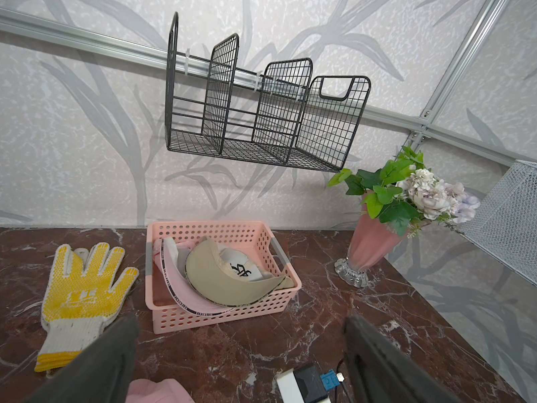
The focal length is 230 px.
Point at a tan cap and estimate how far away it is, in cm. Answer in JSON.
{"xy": [217, 284], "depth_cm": 39.3}
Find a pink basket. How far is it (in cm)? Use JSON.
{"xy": [248, 237], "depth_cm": 62.0}
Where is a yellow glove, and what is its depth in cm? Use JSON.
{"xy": [83, 301], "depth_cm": 39.9}
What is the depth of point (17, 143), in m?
0.461
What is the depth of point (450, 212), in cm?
44.9
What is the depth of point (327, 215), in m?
0.832
